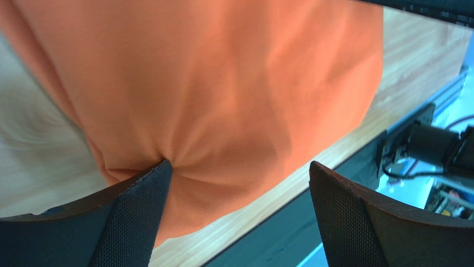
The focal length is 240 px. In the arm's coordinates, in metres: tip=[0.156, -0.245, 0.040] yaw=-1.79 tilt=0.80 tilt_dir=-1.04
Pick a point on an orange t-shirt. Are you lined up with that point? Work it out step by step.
Orange t-shirt: pixel (223, 86)
Spot straight below the gripper: (223, 156)
Offset right in the image ≈ 0.002 m
Offset up in the image ≈ 0.046 m
Image right, in the arm's axes = (cos(yaw), sin(yaw)) = (cos(-1.79), sin(-1.79)) = (-0.217, -0.976)
Image up, in the arm's axes = (-sin(yaw), cos(yaw)) = (0.976, -0.217)
Move = offset right × image right + offset up × image up = 0.002 × (-0.217, -0.976) + 0.046 × (0.976, -0.217) = (0.044, -0.012) m
Target = tip + move = (0.156, -0.245) + (0.044, -0.012) = (0.200, -0.257) m
Distance to move = √(0.044² + (-0.012)²) = 0.046 m
Lined up (within 0.02 m)? 0.046 ≥ 0.02, so no
